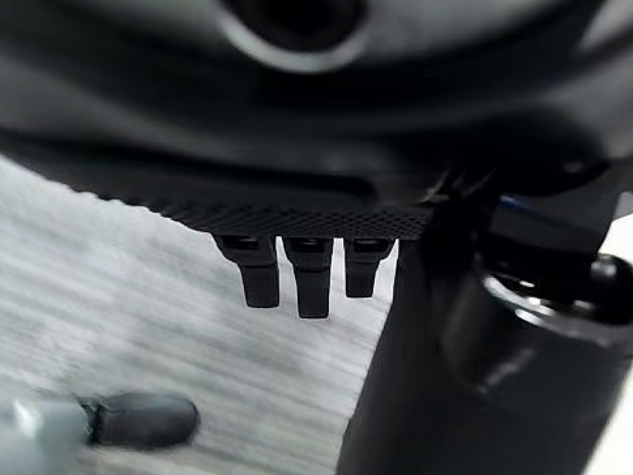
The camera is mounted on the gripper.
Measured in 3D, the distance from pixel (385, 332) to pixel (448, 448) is 1 inch.
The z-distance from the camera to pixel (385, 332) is 3 inches.
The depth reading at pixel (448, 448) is 2 inches.
